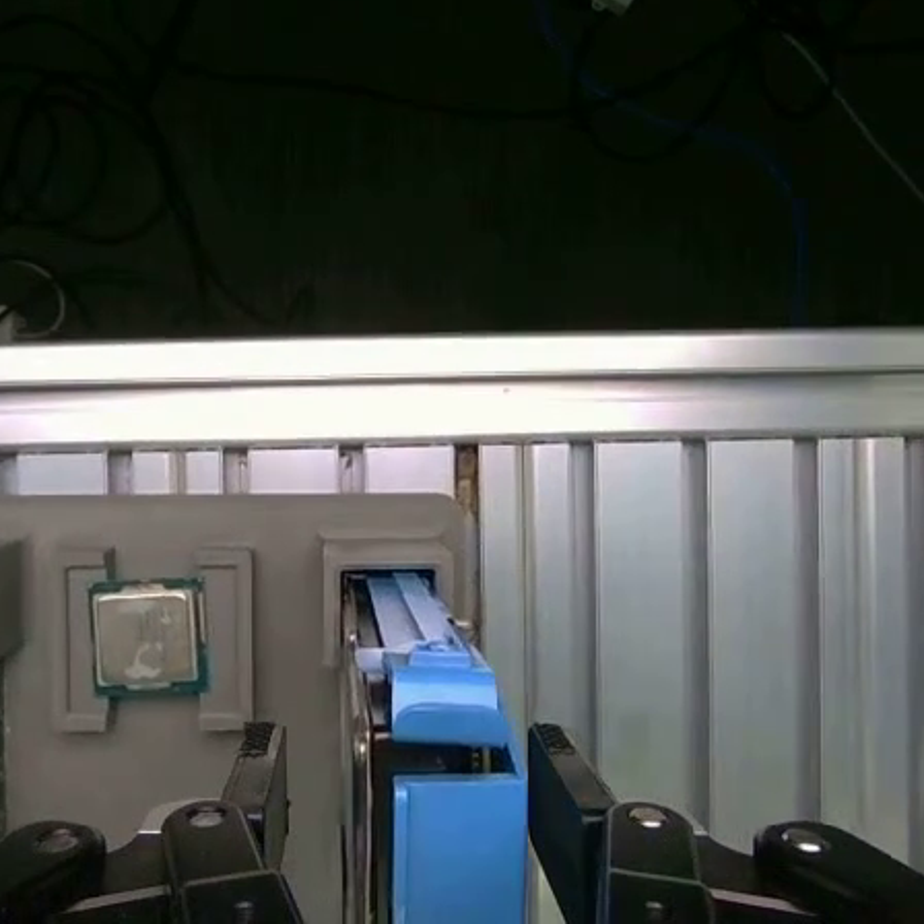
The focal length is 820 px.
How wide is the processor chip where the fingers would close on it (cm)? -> 3.6 cm.
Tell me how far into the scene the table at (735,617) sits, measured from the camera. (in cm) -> 28.6 cm.
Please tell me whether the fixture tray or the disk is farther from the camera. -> The fixture tray.
